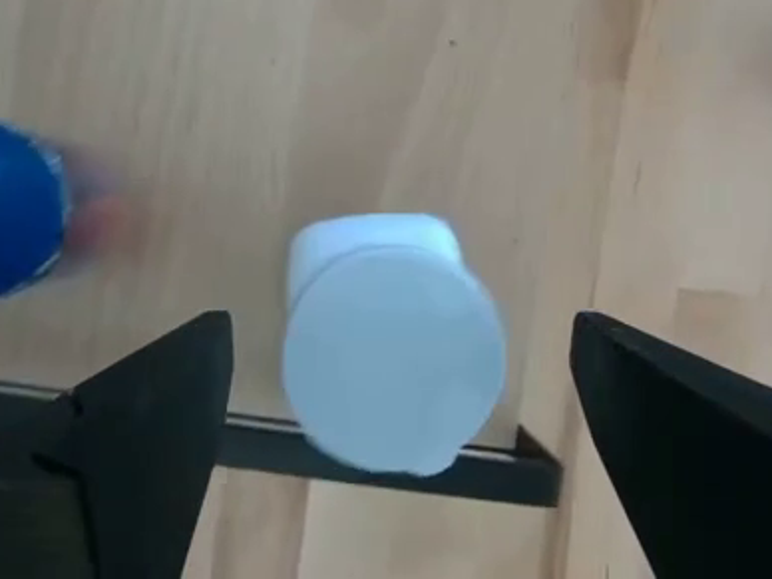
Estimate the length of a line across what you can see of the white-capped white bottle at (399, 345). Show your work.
Physical span ~ 3.8 cm
Endpoints: (283, 345), (506, 345)
Apparent span = 506 - 283 = 223 px
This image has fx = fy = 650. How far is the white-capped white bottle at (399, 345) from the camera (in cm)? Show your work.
Depth = focal length * physical span / apparent span = 650 * 3.8 / 223 = 11.1 cm
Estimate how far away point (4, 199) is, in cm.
11.2
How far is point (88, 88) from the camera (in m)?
0.186
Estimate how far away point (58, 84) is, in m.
0.186
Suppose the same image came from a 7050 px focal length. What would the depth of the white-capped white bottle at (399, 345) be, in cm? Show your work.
Depth = focal length * physical span / apparent span = 7050 * 3.8 / 223 = 120.1 cm
